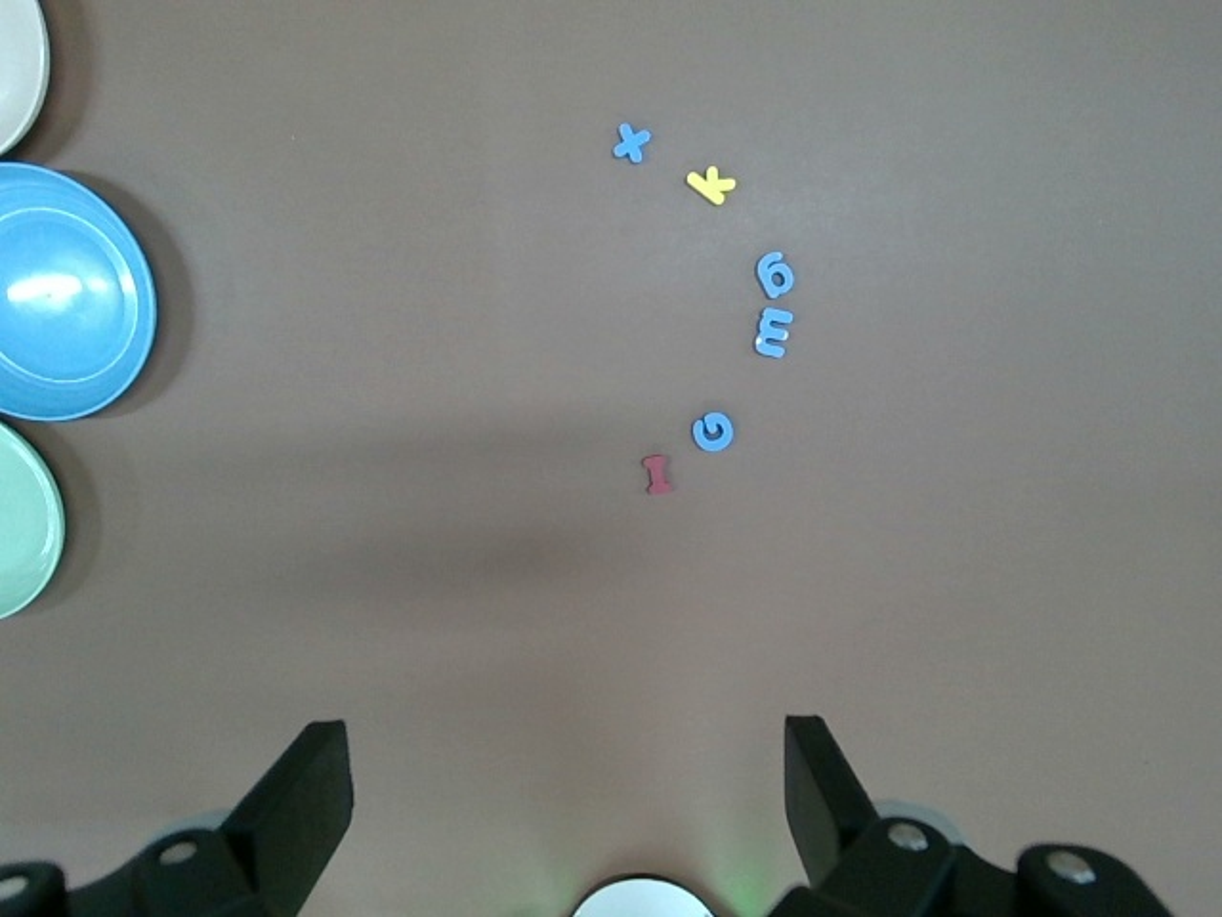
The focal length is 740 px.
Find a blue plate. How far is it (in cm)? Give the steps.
Location: (79, 297)
Endpoints: (78, 184), (78, 417)
Span in pixels = 417 - 184 = 233 px
Real span: about 18.3 cm
Depth = focal length * real span / span in pixels = 740 * 18.3 / 233 = 58.1 cm
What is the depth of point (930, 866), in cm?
9.7
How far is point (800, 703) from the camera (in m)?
0.656
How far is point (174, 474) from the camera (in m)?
0.630
